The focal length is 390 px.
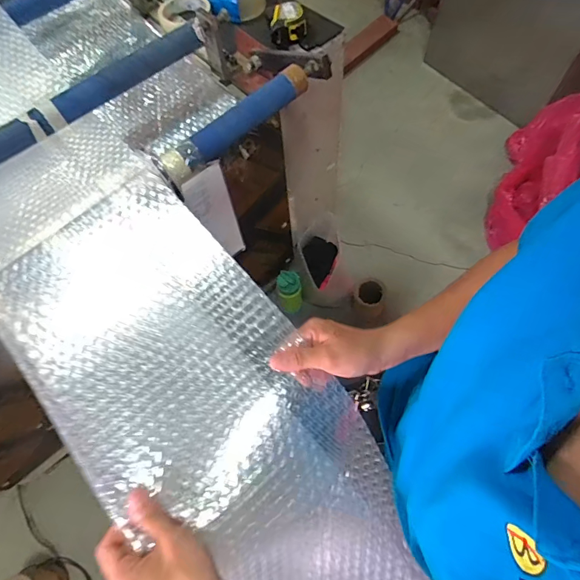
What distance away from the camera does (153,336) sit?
38.6cm

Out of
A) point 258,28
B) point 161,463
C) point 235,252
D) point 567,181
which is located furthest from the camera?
point 567,181

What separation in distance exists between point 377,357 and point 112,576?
281 millimetres

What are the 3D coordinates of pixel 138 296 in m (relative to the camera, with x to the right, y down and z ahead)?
(-0.155, 0.007, 0.400)

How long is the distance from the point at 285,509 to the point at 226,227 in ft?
1.850

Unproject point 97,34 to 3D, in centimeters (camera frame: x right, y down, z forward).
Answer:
(-35.2, -46.8, 71.7)

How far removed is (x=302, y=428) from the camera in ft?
1.220

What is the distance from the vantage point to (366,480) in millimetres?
416

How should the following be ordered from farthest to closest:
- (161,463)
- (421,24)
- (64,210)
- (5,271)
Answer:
(421,24) → (64,210) → (5,271) → (161,463)

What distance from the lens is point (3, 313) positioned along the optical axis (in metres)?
0.399

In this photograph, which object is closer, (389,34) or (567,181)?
(567,181)

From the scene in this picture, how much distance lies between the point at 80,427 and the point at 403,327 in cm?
31.8

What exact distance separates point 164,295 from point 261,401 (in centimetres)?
14.6

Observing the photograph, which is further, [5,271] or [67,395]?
[5,271]

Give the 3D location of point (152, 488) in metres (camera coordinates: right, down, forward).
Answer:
(-0.119, 0.172, 0.338)

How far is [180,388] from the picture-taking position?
0.368 m

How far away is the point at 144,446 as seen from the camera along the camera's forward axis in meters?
0.348

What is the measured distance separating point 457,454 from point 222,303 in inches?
9.76

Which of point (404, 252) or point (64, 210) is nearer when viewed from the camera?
point (64, 210)

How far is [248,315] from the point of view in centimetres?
39.1

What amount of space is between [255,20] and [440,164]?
1223mm

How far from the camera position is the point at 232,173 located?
2.349ft

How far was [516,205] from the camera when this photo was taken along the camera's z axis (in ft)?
4.333
